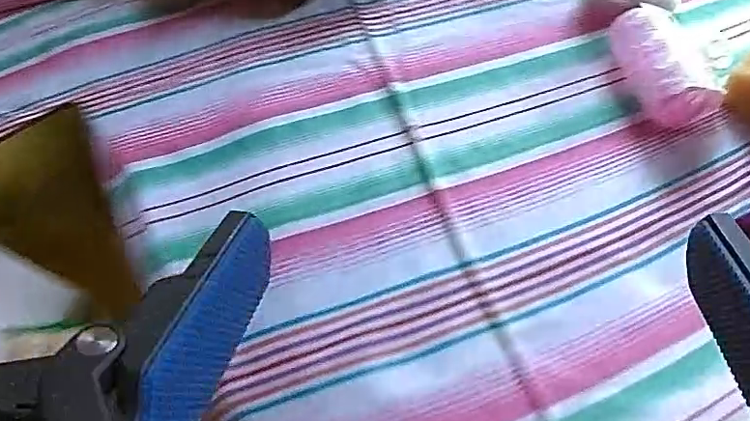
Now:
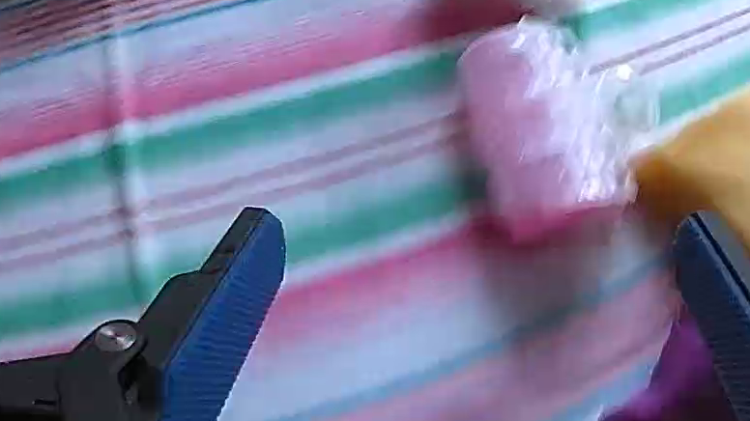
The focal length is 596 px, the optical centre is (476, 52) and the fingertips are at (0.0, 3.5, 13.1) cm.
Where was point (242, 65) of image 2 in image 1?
[468, 49]
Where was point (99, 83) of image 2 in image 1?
[369, 63]
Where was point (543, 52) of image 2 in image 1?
[660, 20]
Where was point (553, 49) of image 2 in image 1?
[665, 19]
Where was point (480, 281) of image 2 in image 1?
[641, 156]
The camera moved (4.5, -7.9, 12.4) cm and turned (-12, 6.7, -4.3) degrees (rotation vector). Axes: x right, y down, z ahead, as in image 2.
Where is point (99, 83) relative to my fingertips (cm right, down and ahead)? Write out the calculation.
Match in image 1: (369, 63)
Lens distortion: too large to triangulate
Estimated depth ≈ 19.0 cm
Right of the camera ≈ -14.1 cm
Down from the camera ≈ 1.2 cm
From the fingertips = (right, down, depth) - fingertips = (-14.1, 1.2, 19.0) - (0.0, 3.5, 13.1) = (-14.1, -2.3, 5.9) cm
Would closing now pinch that exact spot? no
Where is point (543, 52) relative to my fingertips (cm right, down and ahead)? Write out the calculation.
Match in image 1: (660, 20)
Lens distortion: small
With the camera's turn undone = (660, 20) rotated by (12, -6.7, 4.3) degrees = (597, -94)
Disparity in y = -94 - 52 = -146 px
Pixels from centre = -94 - 52 = -146 px
Depth = (focal length * move down - pixels from centre * move ahead) / disparity = (596 * (-7.9) - (-146) * 12.4) / (-146) = (-4708.4 - (-1810.4)) / (-146) = -2898 / (-146) = 19.8 cm
Right of the camera = (x - centre x) * depth / focal length = (543 - 476) * 19.8 / 596 = 2.2 cm
Down from the camera = (y - centre y) * depth / focal length = (52 - 52) * 19.8 / 596 = 0.0 cm
From the fingertips = (right, down, depth) - fingertips = (2.2, 0.0, 19.8) - (0.0, 3.5, 13.1) = (2.2, -3.5, 6.7) cm
Would closing now pinch that exact spot? no
